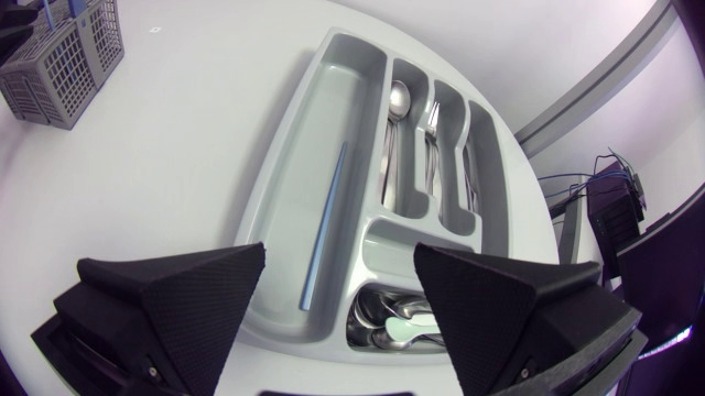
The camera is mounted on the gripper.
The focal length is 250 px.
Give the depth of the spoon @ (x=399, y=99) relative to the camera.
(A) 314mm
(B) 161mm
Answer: (A) 314mm
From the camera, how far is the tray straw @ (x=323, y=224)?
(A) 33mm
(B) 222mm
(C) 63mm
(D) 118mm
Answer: (B) 222mm
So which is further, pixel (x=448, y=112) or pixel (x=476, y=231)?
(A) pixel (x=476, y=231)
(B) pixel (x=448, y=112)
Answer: (B) pixel (x=448, y=112)
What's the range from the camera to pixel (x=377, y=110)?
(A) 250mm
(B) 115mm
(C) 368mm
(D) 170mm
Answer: (A) 250mm
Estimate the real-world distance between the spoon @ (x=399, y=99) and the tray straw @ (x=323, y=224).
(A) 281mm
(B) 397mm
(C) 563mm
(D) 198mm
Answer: (D) 198mm
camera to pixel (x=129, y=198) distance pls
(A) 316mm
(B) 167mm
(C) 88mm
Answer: (B) 167mm
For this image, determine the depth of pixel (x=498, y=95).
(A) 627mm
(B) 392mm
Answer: (A) 627mm
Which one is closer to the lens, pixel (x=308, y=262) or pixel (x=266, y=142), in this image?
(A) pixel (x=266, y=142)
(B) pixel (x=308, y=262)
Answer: (B) pixel (x=308, y=262)
